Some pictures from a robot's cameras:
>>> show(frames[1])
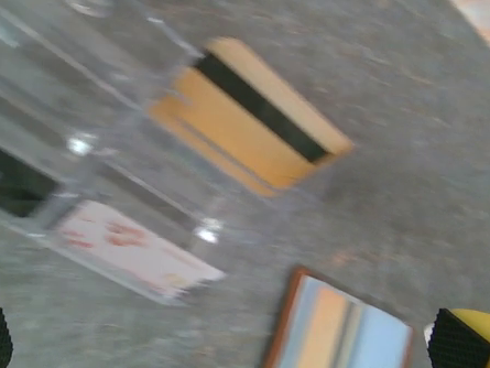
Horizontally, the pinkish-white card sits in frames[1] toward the left.
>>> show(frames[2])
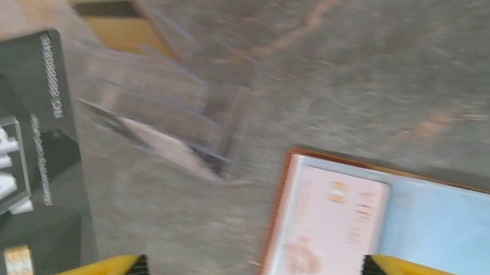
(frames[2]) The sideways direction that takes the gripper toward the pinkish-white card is right.
